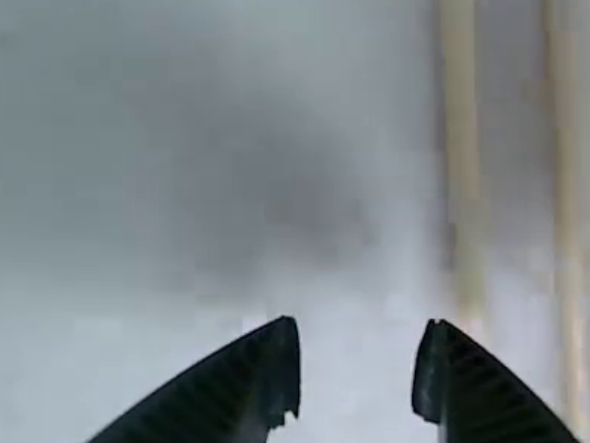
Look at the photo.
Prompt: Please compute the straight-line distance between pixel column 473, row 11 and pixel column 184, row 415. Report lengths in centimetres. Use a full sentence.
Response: Measured point to point, pixel column 473, row 11 and pixel column 184, row 415 are 10.1 cm apart.

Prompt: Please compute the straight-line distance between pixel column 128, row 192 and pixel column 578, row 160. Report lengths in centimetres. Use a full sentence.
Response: Measured point to point, pixel column 128, row 192 and pixel column 578, row 160 are 10.3 cm apart.

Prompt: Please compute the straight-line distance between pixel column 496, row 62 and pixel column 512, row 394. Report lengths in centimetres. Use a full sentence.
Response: Measured point to point, pixel column 496, row 62 and pixel column 512, row 394 are 7.6 cm apart.

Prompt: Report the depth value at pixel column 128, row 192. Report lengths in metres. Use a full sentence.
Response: In camera coordinates, pixel column 128, row 192 has a depth of 0.145 m.

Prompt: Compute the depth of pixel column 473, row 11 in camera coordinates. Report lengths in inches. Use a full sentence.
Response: From where the picture was taken, pixel column 473, row 11 is about 5.7 in away.

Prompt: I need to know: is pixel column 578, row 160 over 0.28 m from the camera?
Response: no

